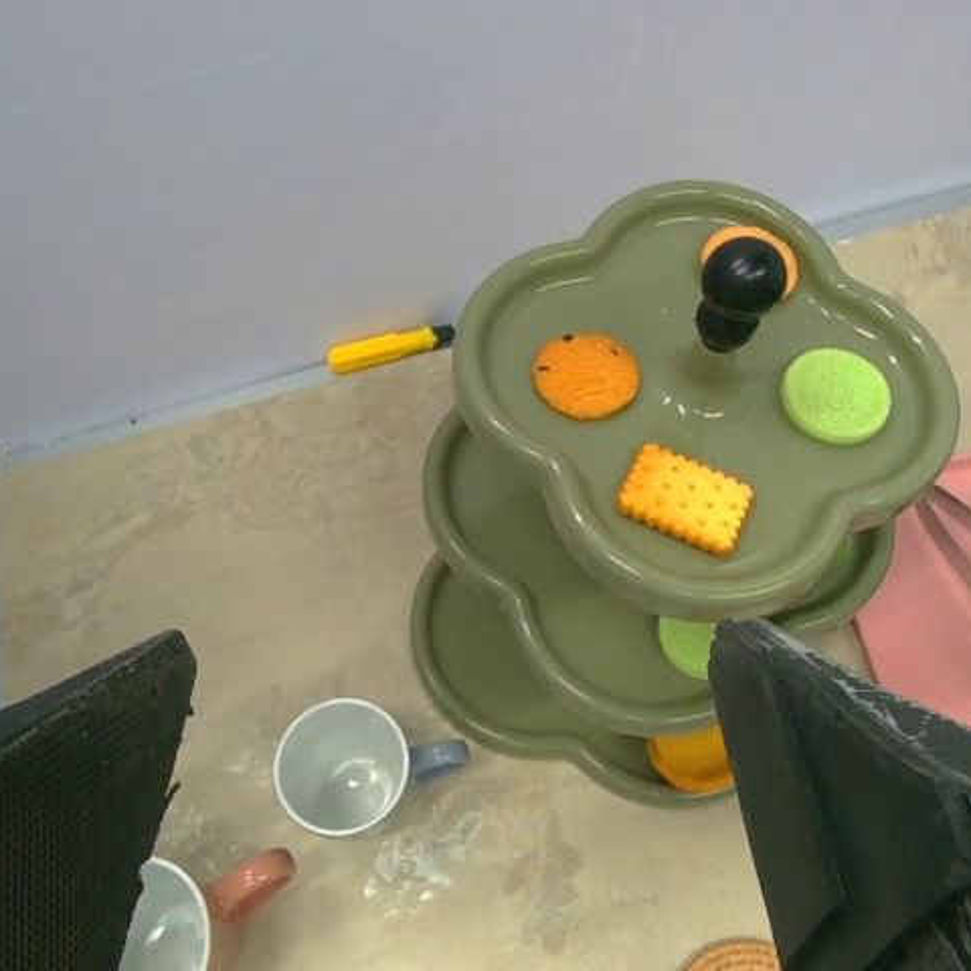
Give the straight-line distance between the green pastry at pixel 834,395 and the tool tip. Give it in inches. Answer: approx. 10.1 inches
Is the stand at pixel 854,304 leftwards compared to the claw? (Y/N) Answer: N
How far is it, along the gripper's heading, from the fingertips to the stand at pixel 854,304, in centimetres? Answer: approx. 23.1 centimetres
